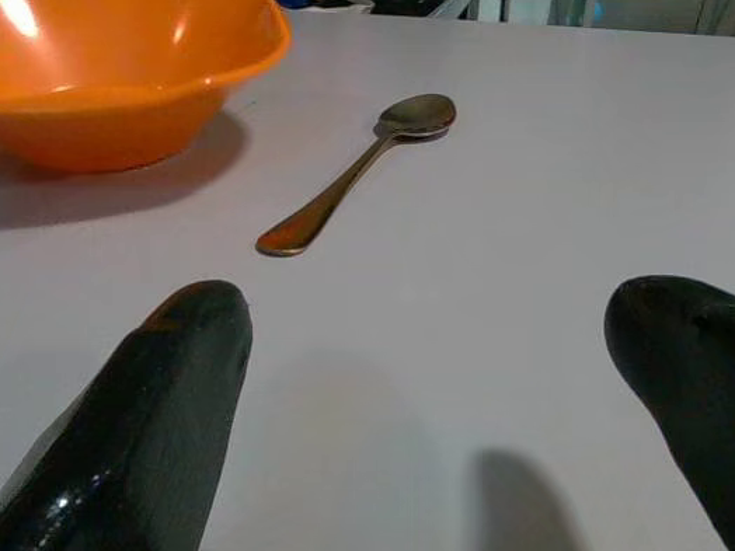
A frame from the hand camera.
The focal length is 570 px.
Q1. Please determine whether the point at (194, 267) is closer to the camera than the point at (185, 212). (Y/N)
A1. Y.

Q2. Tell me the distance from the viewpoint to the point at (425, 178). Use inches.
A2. 11.2 inches.

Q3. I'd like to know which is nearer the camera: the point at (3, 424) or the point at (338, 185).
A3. The point at (3, 424).

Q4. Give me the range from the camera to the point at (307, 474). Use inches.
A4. 5.5 inches.

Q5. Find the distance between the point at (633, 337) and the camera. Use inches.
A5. 3.7 inches.

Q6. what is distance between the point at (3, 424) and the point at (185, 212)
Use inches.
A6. 4.8 inches.

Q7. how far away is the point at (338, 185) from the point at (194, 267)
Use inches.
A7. 3.3 inches.

